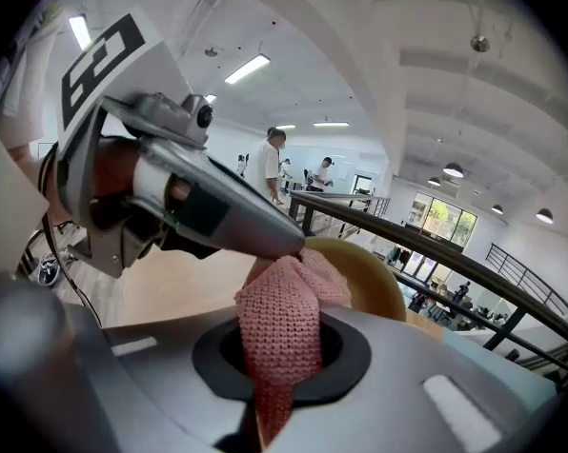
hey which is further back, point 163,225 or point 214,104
point 214,104
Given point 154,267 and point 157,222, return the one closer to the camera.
point 157,222
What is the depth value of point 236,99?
roughly 168 inches
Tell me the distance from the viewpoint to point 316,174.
roughly 136 inches
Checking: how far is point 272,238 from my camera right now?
roughly 3 inches
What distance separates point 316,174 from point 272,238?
roughly 146 inches
